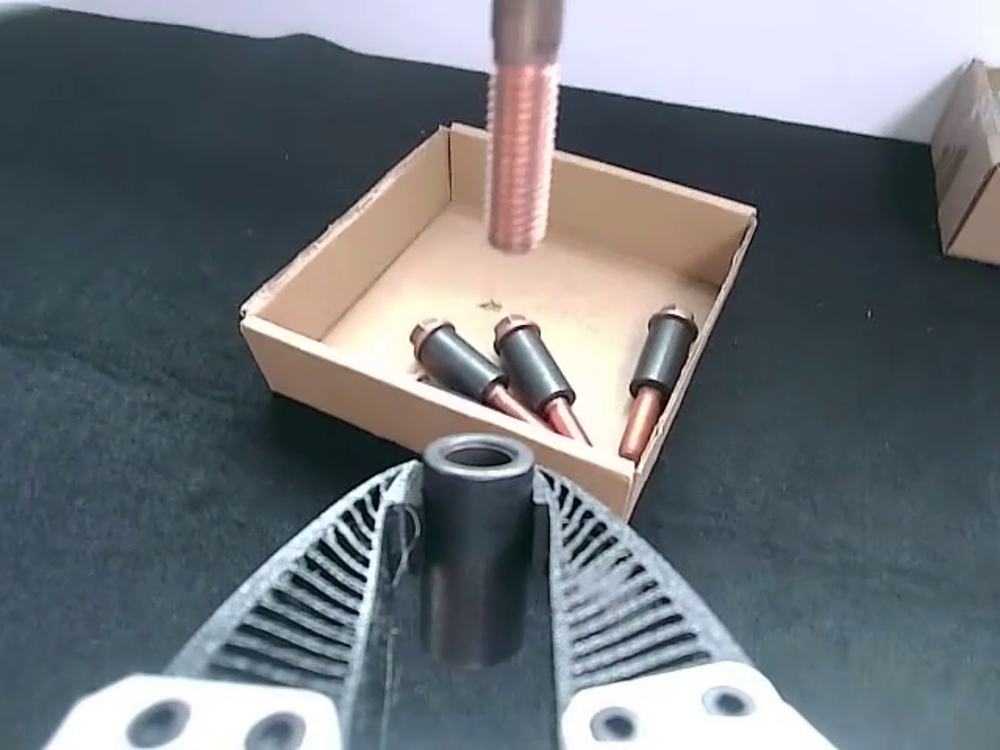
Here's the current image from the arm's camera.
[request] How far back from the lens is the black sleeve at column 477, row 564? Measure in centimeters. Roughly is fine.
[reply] 12 cm
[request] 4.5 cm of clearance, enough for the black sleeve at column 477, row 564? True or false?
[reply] True
